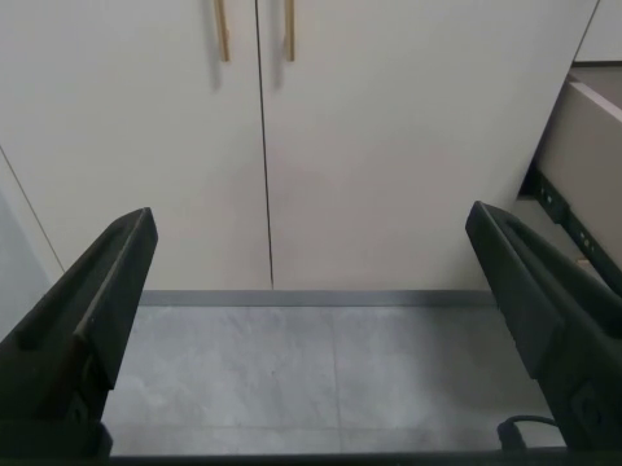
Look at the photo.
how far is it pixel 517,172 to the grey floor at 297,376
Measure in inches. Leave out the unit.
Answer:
21.0
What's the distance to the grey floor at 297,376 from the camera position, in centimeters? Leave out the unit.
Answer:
81.6
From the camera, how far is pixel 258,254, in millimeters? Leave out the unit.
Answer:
773
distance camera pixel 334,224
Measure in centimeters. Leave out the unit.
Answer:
73.6
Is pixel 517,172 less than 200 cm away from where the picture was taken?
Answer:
yes
